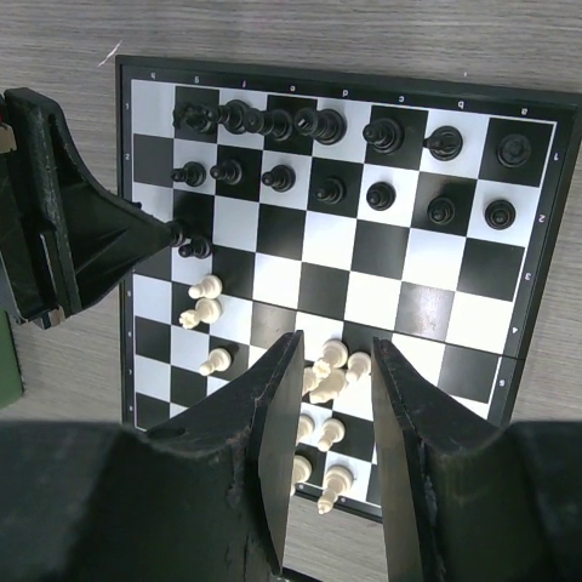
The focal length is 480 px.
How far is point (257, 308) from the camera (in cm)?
31.2
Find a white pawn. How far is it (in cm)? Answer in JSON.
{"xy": [337, 479], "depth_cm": 31.8}
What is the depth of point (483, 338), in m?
0.273
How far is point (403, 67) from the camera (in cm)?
26.4
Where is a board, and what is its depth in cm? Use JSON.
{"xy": [348, 272], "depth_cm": 28.7}
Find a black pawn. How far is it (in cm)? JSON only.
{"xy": [281, 178], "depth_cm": 27.5}
